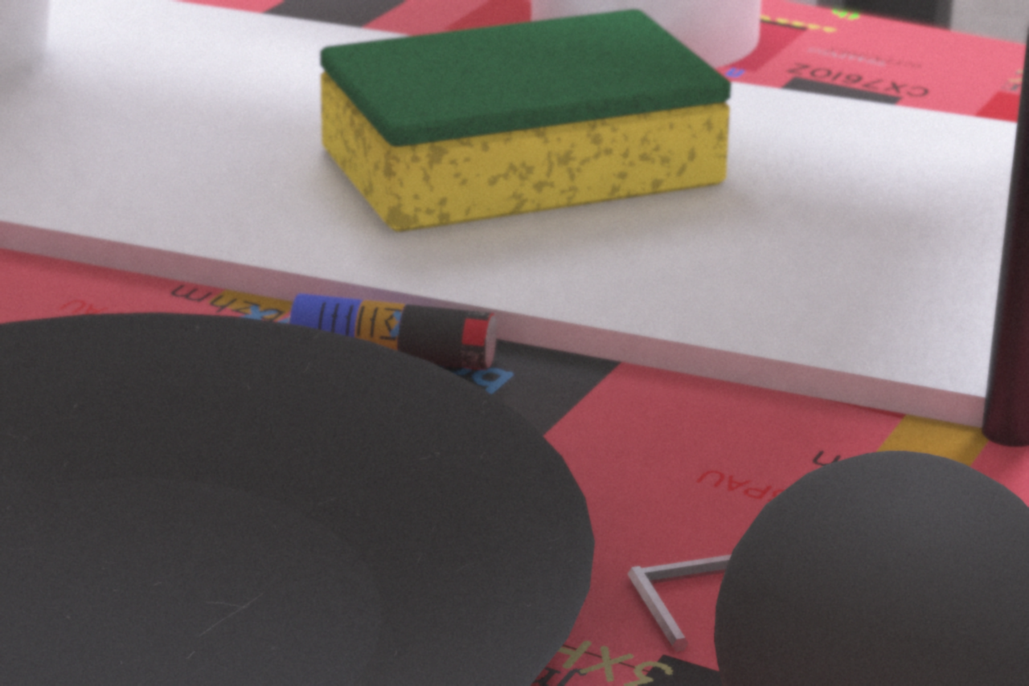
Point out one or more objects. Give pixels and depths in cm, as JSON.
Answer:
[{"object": "battery", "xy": [405, 328], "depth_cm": 60.8}]

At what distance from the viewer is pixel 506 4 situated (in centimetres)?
85.2

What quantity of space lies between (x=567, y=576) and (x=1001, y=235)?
23.0 centimetres

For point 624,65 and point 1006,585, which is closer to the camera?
point 1006,585

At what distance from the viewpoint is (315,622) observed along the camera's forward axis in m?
0.506

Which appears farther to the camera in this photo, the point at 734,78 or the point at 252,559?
the point at 734,78

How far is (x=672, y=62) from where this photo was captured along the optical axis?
69.4cm

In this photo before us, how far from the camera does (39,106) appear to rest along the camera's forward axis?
742 millimetres

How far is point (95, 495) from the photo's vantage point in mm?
550

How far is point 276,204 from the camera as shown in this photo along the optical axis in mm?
680

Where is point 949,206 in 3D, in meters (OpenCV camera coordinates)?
(0.121, -0.038, 0.685)

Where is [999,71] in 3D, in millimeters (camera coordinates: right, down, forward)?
(157, -88, 801)

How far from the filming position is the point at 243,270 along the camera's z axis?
647mm

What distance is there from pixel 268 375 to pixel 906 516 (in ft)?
0.628

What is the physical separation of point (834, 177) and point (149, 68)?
219 millimetres

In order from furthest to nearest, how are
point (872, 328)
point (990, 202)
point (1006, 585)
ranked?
point (990, 202) → point (872, 328) → point (1006, 585)

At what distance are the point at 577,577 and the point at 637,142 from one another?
0.218m

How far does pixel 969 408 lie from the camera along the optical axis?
1.935 ft
